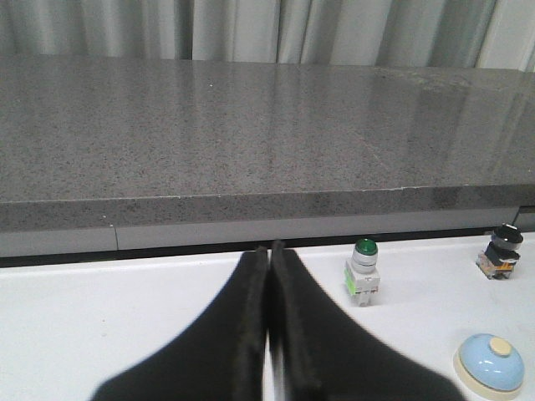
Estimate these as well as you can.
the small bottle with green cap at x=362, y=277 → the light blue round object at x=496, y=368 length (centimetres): 15
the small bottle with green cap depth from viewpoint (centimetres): 47
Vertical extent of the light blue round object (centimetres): 4
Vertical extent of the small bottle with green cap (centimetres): 8
